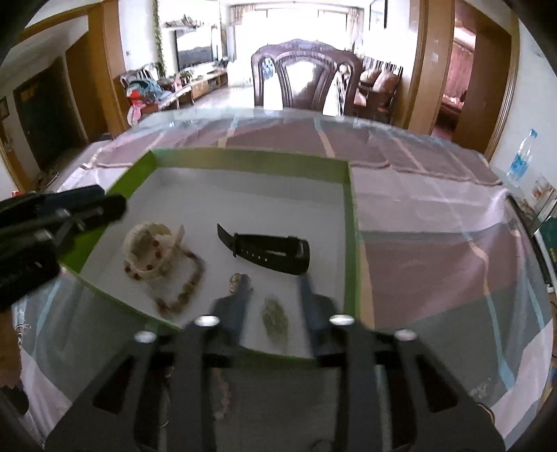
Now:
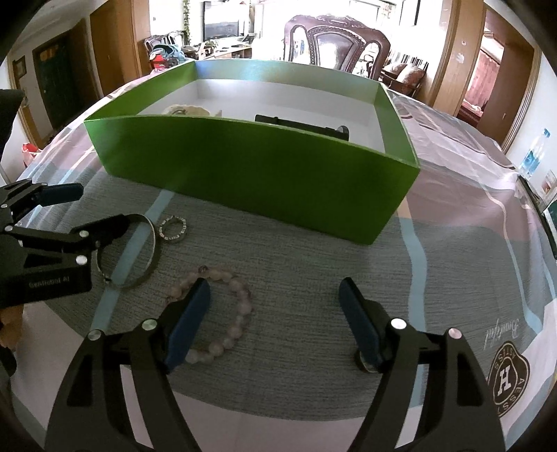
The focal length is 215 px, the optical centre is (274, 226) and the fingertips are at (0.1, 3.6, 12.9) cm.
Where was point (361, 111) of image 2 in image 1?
[329, 193]
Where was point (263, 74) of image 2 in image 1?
[225, 163]
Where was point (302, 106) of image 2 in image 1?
[266, 192]
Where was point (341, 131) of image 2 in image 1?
[300, 255]
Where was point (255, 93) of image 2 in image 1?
[218, 180]
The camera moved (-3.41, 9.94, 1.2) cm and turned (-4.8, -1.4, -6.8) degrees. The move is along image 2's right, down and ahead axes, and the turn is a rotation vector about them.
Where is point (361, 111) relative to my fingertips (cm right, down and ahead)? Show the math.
Match in image 1: (329, 193)
Lens distortion: too large to triangulate
Estimated depth ~ 24.0 cm
Right of the camera ~ 11.6 cm
Down from the camera ~ -15.3 cm
From the fingertips = (right, down, depth) - fingertips = (11.6, -15.3, 24.0) - (0.1, 3.6, 12.9) = (11.5, -18.9, 11.1) cm
Between the fingers? no
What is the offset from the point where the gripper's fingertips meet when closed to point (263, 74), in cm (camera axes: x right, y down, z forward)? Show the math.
Match in image 1: (225, 163)
Lens distortion: too large to triangulate
Estimated depth ~ 24.0 cm
Right of the camera ~ -1.6 cm
Down from the camera ~ -20.9 cm
From the fingertips = (right, down, depth) - fingertips = (-1.6, -20.9, 24.0) - (0.1, 3.6, 12.9) = (-1.7, -24.5, 11.1) cm
Between the fingers? no
